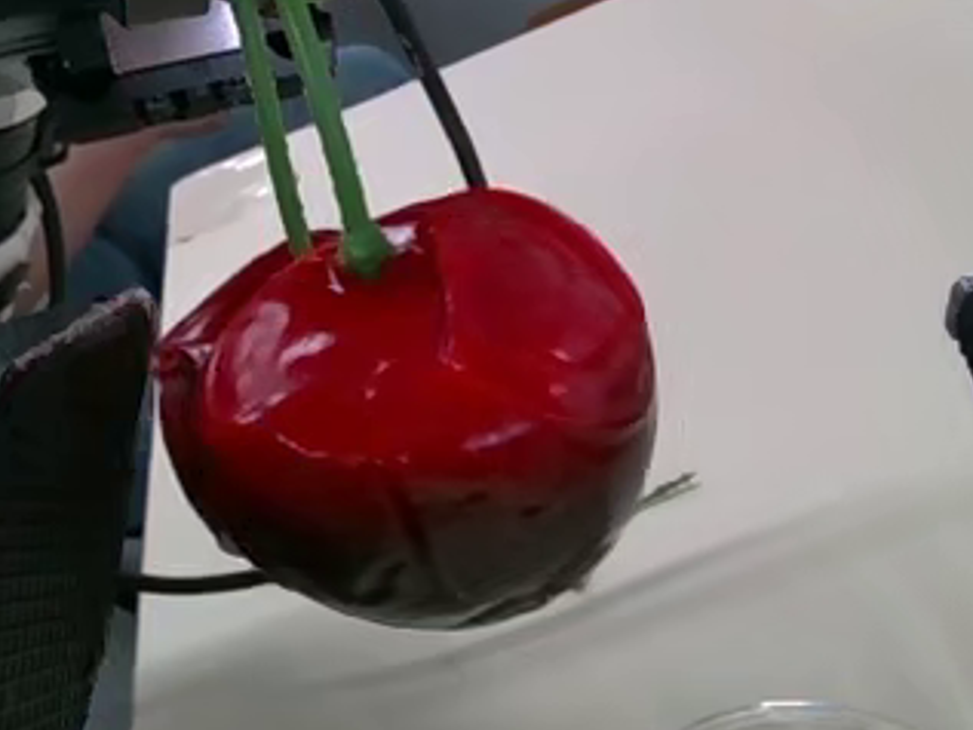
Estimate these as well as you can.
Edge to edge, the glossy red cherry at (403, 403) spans 37 millimeters.
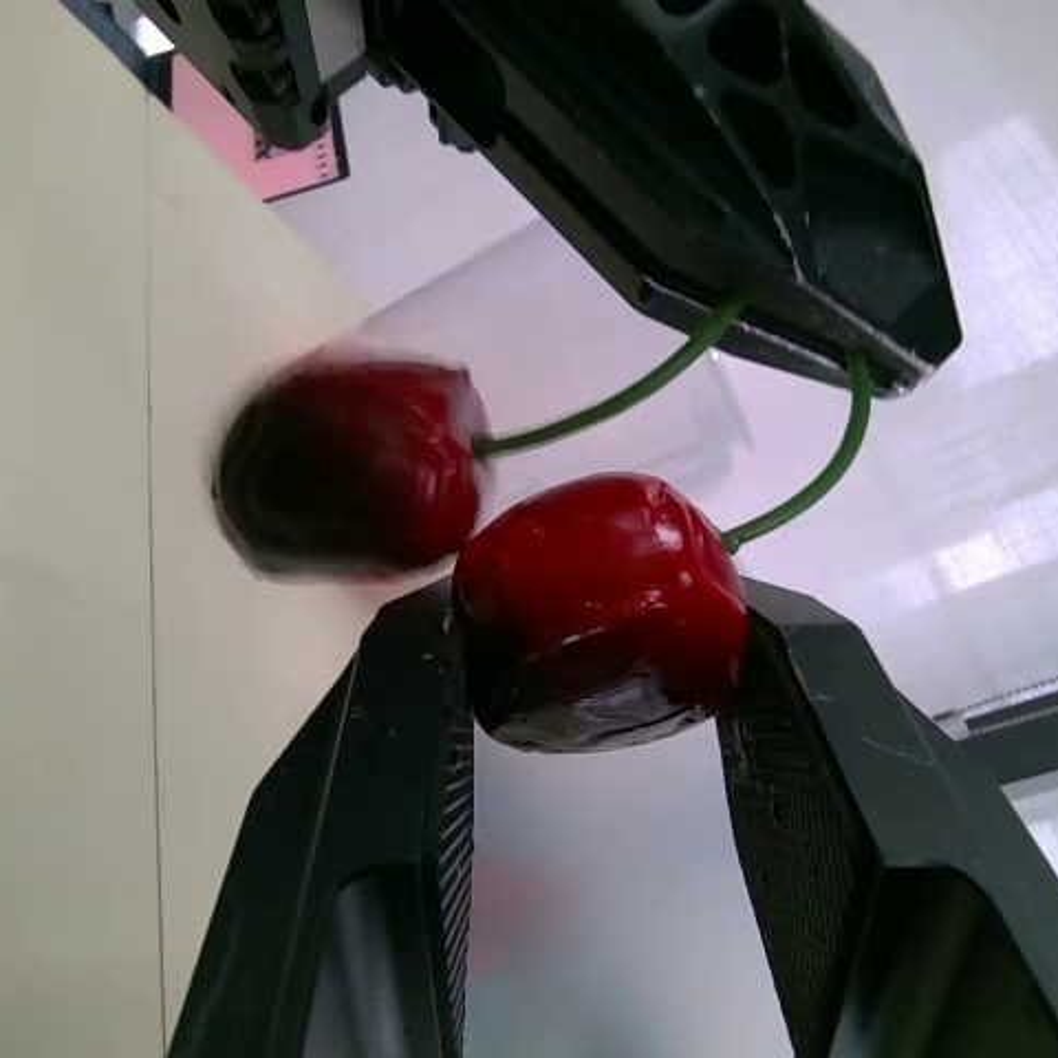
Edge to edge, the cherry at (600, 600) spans 28 millimeters.
